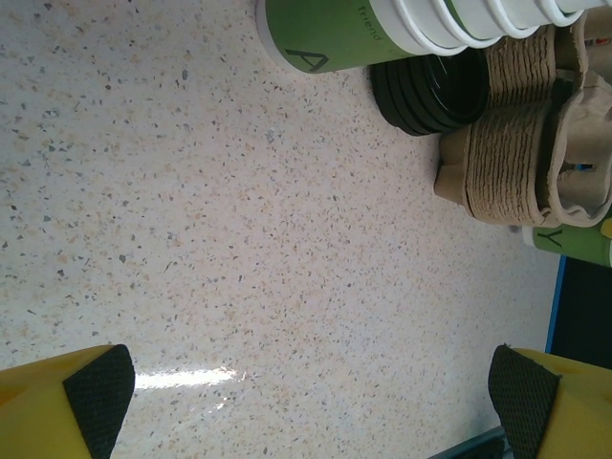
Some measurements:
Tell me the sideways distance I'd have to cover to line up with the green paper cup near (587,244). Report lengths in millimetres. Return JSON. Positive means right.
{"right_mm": 308}
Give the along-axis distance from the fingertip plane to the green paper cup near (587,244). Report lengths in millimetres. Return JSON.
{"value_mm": 298}
